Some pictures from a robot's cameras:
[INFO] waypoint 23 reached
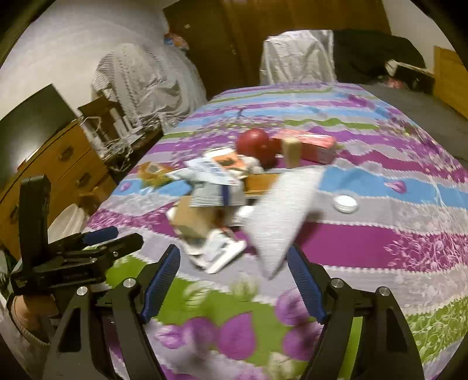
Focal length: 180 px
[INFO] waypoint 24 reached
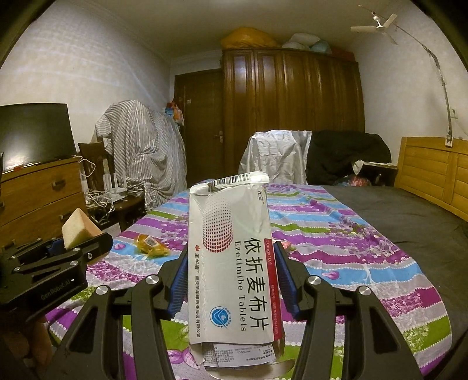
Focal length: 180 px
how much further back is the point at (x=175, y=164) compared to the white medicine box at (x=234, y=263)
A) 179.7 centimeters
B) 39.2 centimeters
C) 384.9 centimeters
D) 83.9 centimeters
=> A
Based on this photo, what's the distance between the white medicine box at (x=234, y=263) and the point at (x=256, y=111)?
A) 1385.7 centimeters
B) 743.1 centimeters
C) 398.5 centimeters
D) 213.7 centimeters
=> D
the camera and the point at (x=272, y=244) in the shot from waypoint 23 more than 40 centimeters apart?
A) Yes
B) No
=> B
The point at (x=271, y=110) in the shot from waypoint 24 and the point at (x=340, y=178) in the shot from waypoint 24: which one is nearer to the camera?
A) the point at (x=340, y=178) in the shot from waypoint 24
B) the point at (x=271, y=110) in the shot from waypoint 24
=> A
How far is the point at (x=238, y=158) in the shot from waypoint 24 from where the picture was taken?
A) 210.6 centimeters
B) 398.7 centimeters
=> A
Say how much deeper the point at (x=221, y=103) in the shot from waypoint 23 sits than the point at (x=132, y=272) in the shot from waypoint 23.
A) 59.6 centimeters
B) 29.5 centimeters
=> A
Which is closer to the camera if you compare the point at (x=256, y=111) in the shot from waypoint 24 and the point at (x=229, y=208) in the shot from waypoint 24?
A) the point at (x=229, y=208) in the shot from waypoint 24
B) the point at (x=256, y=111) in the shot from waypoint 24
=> A
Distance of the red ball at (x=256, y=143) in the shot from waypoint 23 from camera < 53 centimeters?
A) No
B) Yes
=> B
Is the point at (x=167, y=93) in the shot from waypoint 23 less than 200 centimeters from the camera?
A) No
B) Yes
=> B
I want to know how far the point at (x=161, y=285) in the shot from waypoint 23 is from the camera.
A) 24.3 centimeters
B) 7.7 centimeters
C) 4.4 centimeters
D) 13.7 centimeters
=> B
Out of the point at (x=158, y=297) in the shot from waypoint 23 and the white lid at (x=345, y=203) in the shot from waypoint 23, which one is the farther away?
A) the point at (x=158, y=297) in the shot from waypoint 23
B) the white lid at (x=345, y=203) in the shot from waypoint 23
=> B
